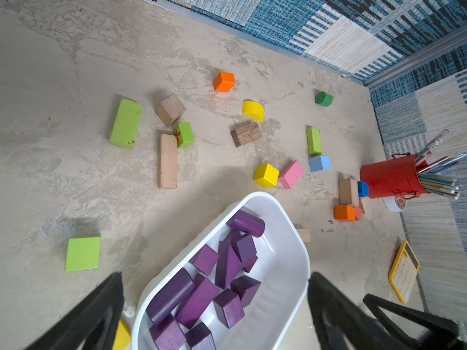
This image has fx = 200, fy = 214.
**What's the forward offset of the purple cube at (x=203, y=260) from the fingertips along the tool axis?**
roughly 11.8 centimetres

**What distance lies between the white storage bin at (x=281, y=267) and the tips of the gripper?**
roughly 28.0 centimetres

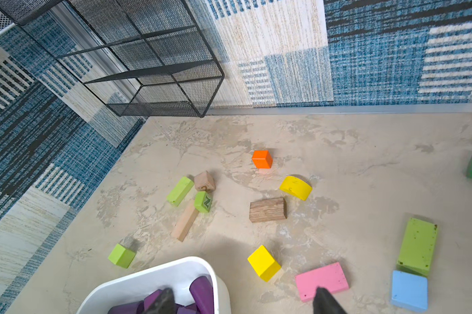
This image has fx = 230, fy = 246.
**What's the forward offset of the white storage bin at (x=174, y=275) from the fingertips along the tool axis?**
roughly 18.7 centimetres

**What distance lies between the pink bar and the tips of the gripper?**
roughly 23.1 centimetres

